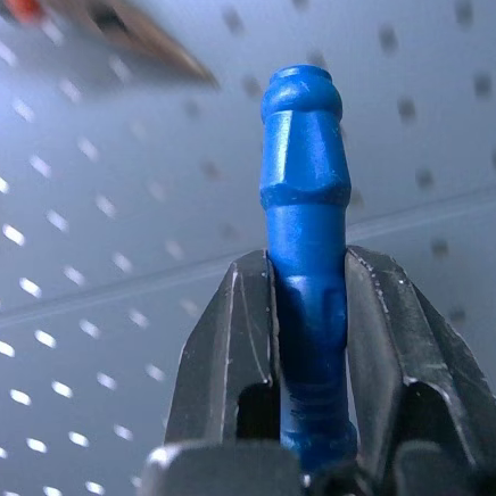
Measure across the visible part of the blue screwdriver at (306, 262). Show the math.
True size ≈ 8.7 cm
Edge pixels: (302, 65), (311, 470)
Size in pixels = √((311 − 302)² + (470 − 65)²) = 405 px
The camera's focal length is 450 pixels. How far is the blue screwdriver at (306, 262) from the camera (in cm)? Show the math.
Distance = focal length × true size / size in pixels = 450 × 8.7 / 405 = 9.7 cm
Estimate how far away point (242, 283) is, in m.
0.081
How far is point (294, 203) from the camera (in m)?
0.092
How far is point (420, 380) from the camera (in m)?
0.062
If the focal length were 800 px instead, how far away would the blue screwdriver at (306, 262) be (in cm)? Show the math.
Distance = focal length × true size / size in pixels = 800 × 8.7 / 405 = 17.2 cm
